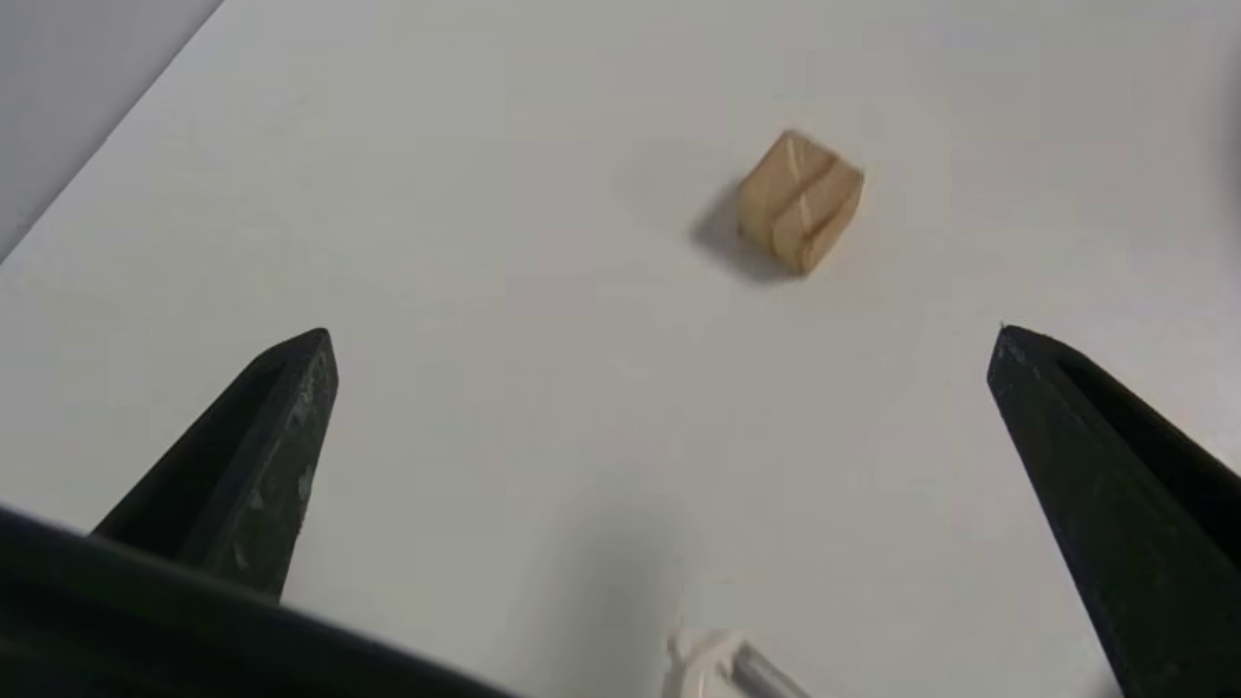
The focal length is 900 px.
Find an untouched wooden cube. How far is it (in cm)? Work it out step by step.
Position in the image: (801, 187)
Edges: (762, 248), (832, 152)
Size in the image = √((832 − 762)² + (248 − 152)²) = 119 px
Actual size ≈ 3.1 cm
Depth = focal length × actual size ÷ size in the image = 900 × 3.1 ÷ 119 = 23.4 cm
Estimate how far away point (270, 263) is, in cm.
29.2
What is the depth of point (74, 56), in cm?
29.0
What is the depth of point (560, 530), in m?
0.255
